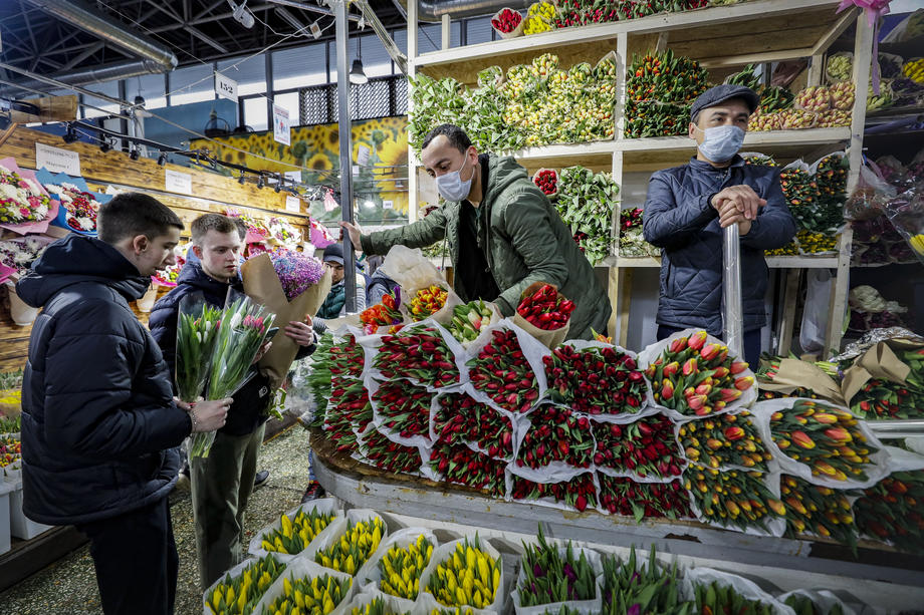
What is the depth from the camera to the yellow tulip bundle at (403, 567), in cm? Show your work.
Edges: (421, 534), (398, 597)
Real size across the view ≈ 17.8 cm
Apparent size = √((421 - 398)² + (597 - 534)²) = 67 px
Focal length ≈ 400 px
Distance = focal length × real size / apparent size = 400 × 17.8 / 67 = 106.3 cm
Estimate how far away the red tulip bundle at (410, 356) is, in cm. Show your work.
Edges: (372, 366), (457, 366)
Real size across the view ≈ 22.4 cm
Apparent size = 457 - 372 = 85 px
Distance = focal length × real size / apparent size = 400 × 22.4 / 85 = 105.4 cm
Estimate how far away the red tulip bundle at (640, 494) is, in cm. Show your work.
Edges: (599, 494), (690, 502)
Real size across the view ≈ 21.6 cm
Apparent size = √((690 - 599)² + (502 - 494)²) = 91 px
Distance = focal length × real size / apparent size = 400 × 21.6 / 91 = 94.9 cm
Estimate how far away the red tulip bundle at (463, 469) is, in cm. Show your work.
Edges: (430, 455), (505, 478)
Real size across the view ≈ 20.8 cm
Apparent size = √((505 - 430)² + (478 - 455)²) = 78 px
Distance = focal length × real size / apparent size = 400 × 20.8 / 78 = 106.7 cm
